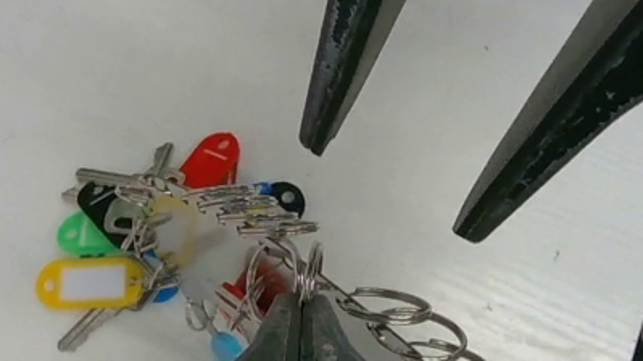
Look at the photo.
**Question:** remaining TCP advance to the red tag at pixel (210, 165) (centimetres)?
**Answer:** That'd be 11.5 cm.

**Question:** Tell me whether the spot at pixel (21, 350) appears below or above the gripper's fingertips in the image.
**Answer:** In the image, the spot at pixel (21, 350) is below the gripper's fingertips.

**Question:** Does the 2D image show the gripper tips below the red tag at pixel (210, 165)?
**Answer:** Yes.

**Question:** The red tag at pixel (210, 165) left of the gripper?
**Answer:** Yes

